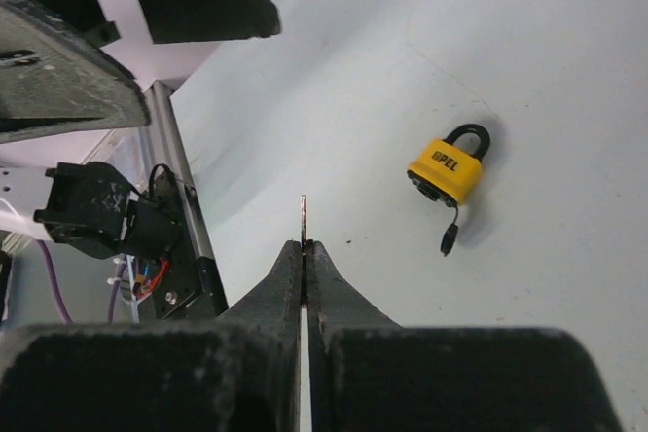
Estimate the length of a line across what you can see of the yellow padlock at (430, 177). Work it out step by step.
True size ≈ 4.9 cm
Edge pixels: (407, 168), (468, 192)
Apparent size = √((468 − 407)² + (192 − 168)²) = 66 px
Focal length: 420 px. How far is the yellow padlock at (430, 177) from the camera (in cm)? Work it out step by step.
Depth = focal length × true size / apparent size = 420 × 4.9 / 66 = 31.2 cm
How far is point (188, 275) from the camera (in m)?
0.470
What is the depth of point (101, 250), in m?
0.438
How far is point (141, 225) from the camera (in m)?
0.465
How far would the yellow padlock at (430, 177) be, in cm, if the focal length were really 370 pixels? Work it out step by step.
Depth = focal length × true size / apparent size = 370 × 4.9 / 66 = 27.5 cm
